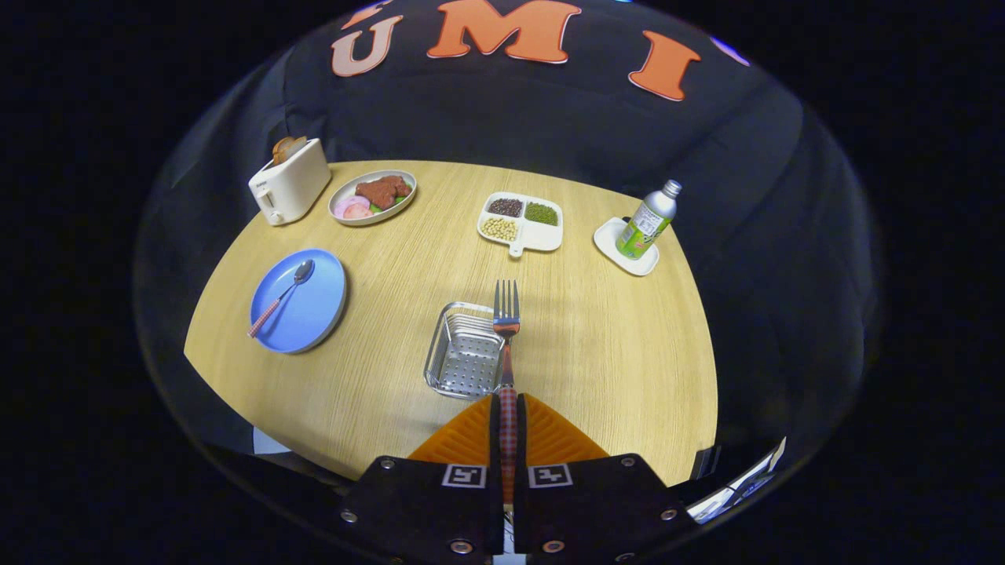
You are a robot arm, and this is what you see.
<question>check: width of the divided white tray at pixel x=539, y=236 < 7 centimeters?</question>
<answer>No</answer>
<question>Work out how far the bottle is from the camera's viewpoint. Use centimetres. Roughly is fine.</question>
<answer>33 centimeters</answer>
<question>Tell me the distance from the viewpoint to the blue plate. Use centimetres. Roughly is fine.</question>
<answer>30 centimeters</answer>
